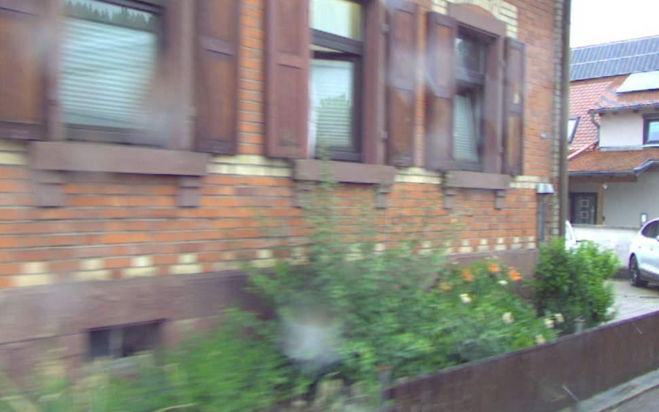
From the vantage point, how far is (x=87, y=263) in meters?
4.09

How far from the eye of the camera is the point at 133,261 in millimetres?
4361

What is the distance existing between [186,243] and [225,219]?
40 centimetres

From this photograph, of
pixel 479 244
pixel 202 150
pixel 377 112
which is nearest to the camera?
pixel 202 150

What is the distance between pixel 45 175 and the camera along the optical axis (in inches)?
152

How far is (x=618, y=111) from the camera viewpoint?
82.7 feet

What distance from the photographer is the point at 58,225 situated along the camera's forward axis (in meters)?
3.96

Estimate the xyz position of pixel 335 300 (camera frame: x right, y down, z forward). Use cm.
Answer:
(3, 63, 475)

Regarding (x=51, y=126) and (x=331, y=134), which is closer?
(x=51, y=126)

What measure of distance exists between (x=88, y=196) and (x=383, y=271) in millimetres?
2129

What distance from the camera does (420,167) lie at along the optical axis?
6924 mm

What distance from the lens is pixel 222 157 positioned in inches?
196

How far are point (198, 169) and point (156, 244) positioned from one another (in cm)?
60

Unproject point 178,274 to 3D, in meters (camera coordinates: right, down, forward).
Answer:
(-1.07, 0.47, 4.67)

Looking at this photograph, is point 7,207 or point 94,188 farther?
point 94,188

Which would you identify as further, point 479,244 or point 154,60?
point 479,244

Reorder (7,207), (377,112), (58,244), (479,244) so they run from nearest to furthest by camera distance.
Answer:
1. (7,207)
2. (58,244)
3. (377,112)
4. (479,244)

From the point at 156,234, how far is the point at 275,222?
1060mm

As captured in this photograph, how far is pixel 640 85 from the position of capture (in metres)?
25.3

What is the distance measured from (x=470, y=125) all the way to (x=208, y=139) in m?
4.25

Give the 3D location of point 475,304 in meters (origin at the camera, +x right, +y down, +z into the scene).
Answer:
(1.12, 0.75, 5.46)

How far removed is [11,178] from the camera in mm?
3745

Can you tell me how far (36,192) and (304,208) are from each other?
6.70ft
